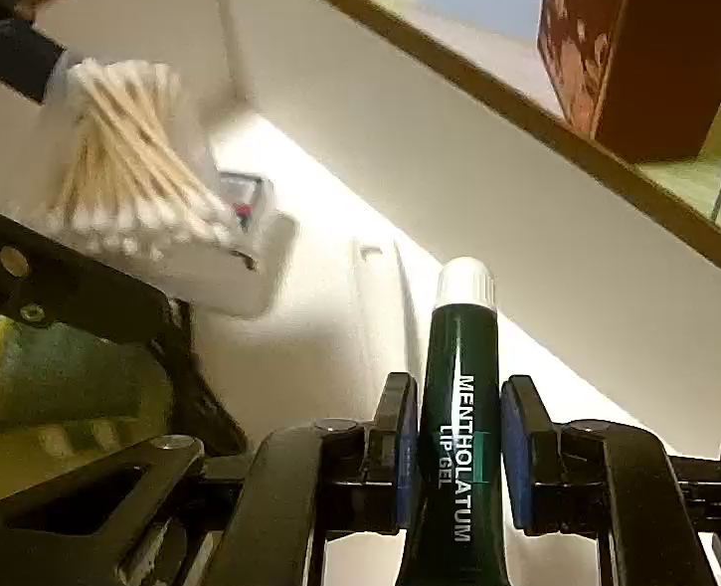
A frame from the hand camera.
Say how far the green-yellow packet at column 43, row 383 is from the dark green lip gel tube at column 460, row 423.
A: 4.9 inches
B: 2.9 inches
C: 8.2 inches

C

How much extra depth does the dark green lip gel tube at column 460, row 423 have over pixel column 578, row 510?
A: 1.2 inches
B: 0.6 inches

A

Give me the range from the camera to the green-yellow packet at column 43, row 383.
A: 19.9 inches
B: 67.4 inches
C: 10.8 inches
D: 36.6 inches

C

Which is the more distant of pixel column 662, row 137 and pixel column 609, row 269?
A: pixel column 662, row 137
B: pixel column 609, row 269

A

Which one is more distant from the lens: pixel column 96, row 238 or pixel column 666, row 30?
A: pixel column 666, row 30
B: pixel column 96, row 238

A

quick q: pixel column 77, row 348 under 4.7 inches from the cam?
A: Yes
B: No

B

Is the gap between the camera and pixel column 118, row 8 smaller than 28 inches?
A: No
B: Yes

B

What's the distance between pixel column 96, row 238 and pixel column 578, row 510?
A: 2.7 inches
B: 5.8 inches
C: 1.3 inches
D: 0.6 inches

B

